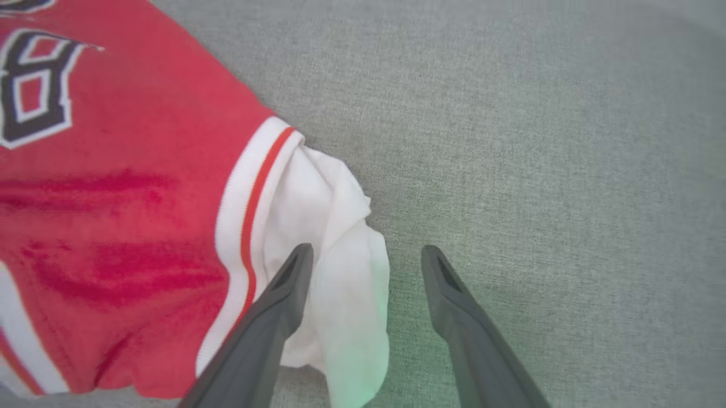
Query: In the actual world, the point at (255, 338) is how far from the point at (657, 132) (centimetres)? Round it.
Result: roughly 25cm
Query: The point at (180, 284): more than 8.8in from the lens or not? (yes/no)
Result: No.
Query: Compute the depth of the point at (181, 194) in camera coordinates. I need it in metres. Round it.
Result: I'd say 0.11m.
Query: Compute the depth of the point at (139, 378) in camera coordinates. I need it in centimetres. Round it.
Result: It's roughly 10cm from the lens.
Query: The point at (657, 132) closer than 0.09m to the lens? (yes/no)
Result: No.
